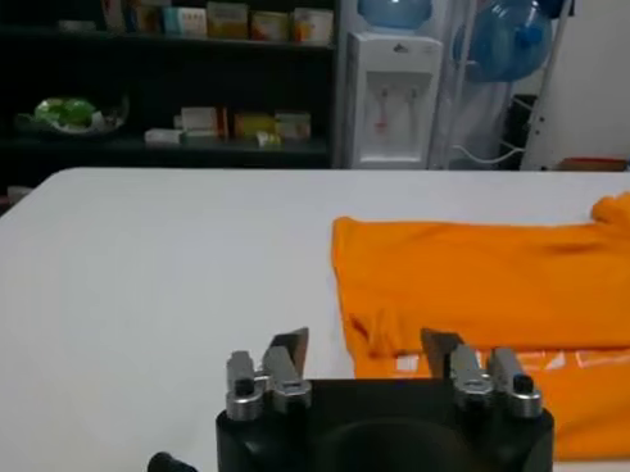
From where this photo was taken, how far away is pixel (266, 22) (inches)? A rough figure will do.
approximately 63 in
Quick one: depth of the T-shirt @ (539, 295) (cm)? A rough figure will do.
approximately 36 cm
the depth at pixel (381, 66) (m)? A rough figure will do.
approximately 1.41 m
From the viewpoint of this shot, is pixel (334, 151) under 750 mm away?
no
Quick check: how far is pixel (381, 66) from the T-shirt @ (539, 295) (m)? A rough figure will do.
approximately 1.23 m
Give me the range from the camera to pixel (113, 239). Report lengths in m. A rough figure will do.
approximately 0.44 m
